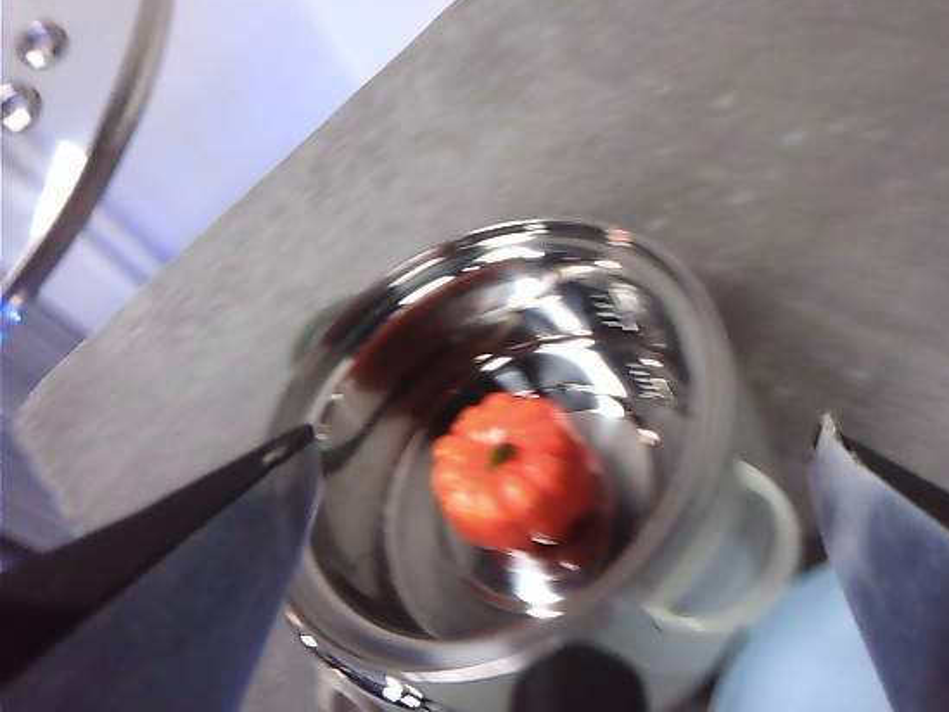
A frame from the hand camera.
Measure how far the orange pumpkin @ (505, 472) sits above or below the gripper's centerline in the wrist view. Roughly is fine.
Down 14 centimeters.
How far do I need to slide sideways to line up with the steamer @ (692, 384)? Roughly is fine.
Right 6 centimeters.
how much the gripper must go left-right, up-down and front-back for touching the blue plate @ (770, 669)? Roughly is fine.
Right 10 centimeters, then down 23 centimeters, then forward 17 centimeters.
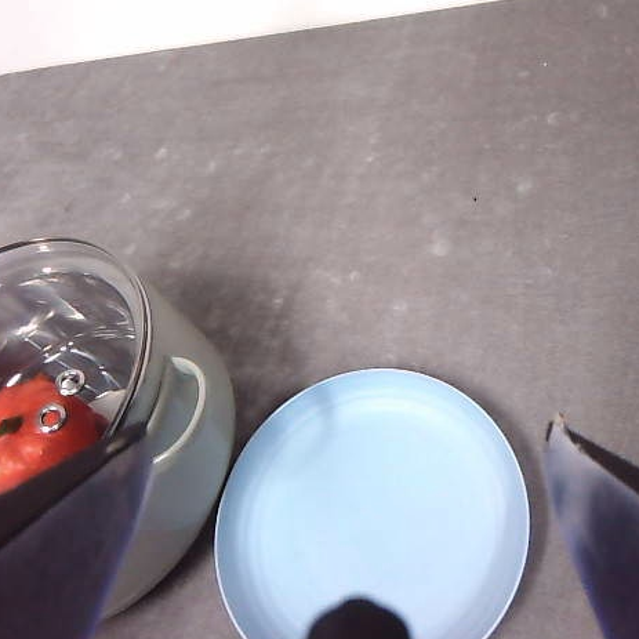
How far do I need to slide sideways to line up with the pumpkin? Roughly is fine.
Left 20 centimeters.
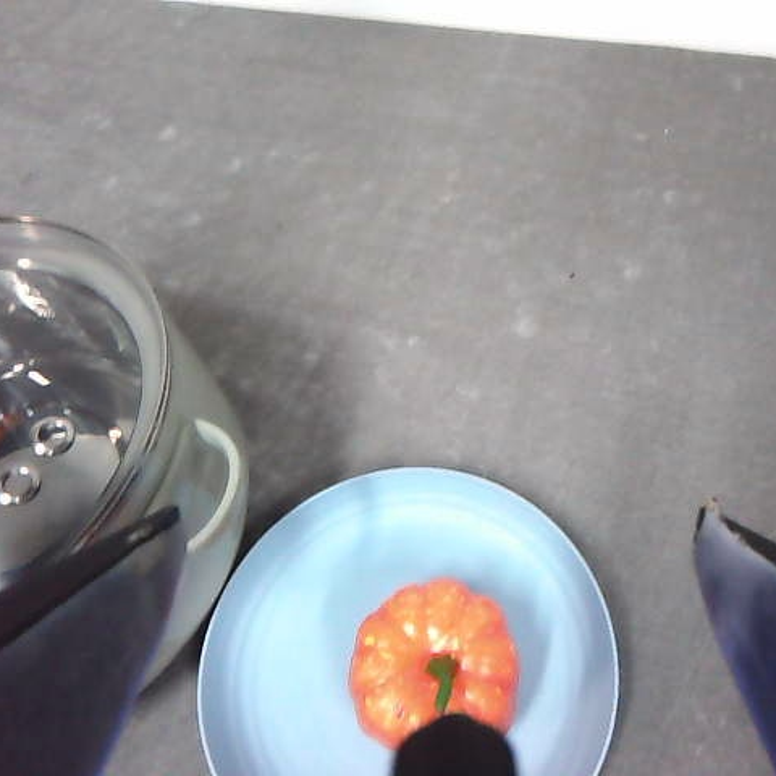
How far do I need to slide sideways to line up with the plate @ (277, 649)? Roughly is fine.
Left 8 centimeters.
